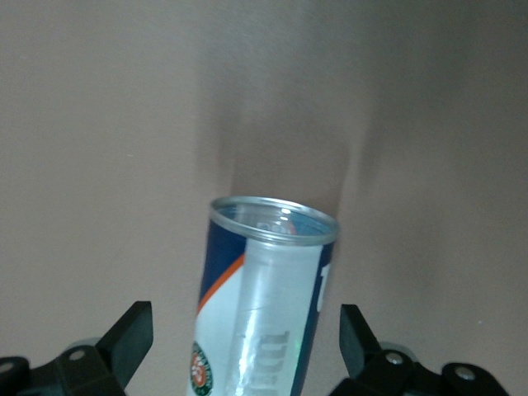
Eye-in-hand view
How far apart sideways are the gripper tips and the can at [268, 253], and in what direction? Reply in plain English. From here, 1.1 cm to the right.
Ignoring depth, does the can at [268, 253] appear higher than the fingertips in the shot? Yes.
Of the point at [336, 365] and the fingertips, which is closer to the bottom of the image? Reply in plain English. The point at [336, 365] is closer to the bottom edge than the fingertips.
